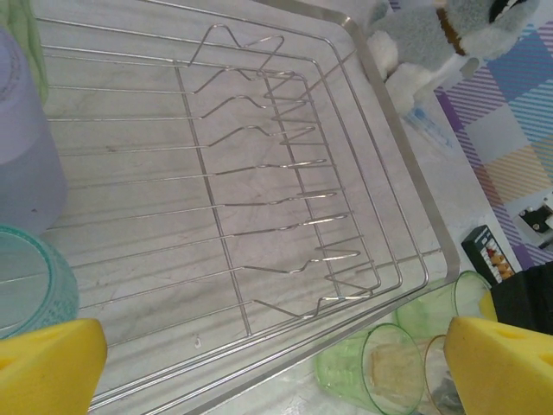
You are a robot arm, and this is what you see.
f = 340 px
If the frame stays fixed, which way must the picture move to put the green cup @ (373, 369) in the centre, right or left?
=> left
Suppose a robot must pull the green cup @ (373, 369), not push it, so it lines up with the image centre. Which side of the green cup @ (373, 369) should the gripper hold, right or left?
=> left
